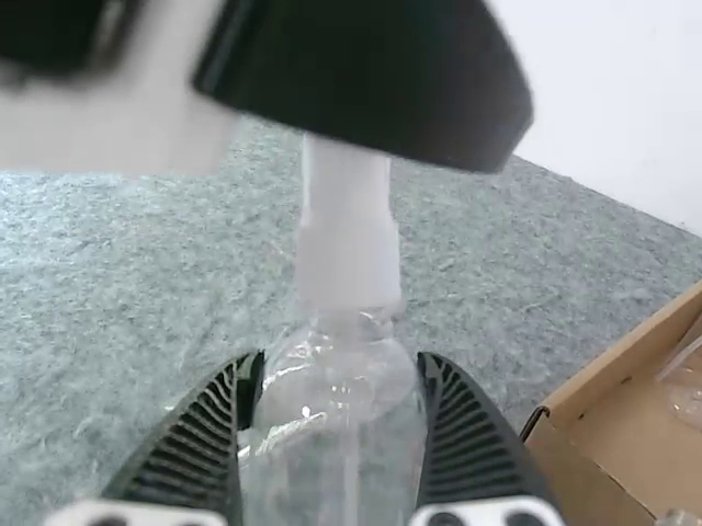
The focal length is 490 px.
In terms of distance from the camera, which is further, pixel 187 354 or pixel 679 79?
pixel 679 79

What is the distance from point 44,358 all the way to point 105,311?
36mm

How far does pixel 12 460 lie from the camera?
0.205 meters

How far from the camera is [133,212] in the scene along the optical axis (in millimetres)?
322

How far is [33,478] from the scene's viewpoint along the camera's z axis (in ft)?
0.659

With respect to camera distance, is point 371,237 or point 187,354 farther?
point 187,354

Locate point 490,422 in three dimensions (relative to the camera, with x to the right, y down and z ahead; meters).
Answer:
(0.026, 0.031, 0.098)

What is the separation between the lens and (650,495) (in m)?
0.226

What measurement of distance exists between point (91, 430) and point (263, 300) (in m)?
0.101

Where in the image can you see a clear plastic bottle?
(330,439)

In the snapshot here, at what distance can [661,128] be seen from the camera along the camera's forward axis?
38.9 cm

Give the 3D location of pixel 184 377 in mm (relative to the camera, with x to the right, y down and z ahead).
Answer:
(-84, 54, 237)

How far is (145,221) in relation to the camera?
0.317m

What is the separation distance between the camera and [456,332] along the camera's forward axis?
27.9 cm

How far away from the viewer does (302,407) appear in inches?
4.71

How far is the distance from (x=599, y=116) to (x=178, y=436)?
426mm

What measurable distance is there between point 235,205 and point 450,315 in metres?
0.162
